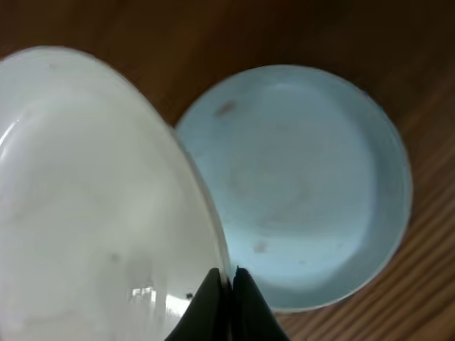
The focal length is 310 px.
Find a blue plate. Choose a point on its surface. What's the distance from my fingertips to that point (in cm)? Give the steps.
Where the fingertips would meet: pixel (227, 282), depth ≈ 9.5 cm
Blue plate: pixel (308, 180), depth ≈ 23.8 cm
Forward = object depth - fingertip depth = 23.8 - 9.5 = 14.3 cm
Right of the fingertips ≈ 6.2 cm
Down from the fingertips ≈ -2.6 cm
Total distance = √(forward² + right² + down²) = √(14.3² + 6.2² + (-2.6)²) = 15.8 cm
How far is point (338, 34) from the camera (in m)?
0.232
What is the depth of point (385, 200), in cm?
22.4
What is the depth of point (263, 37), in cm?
24.9
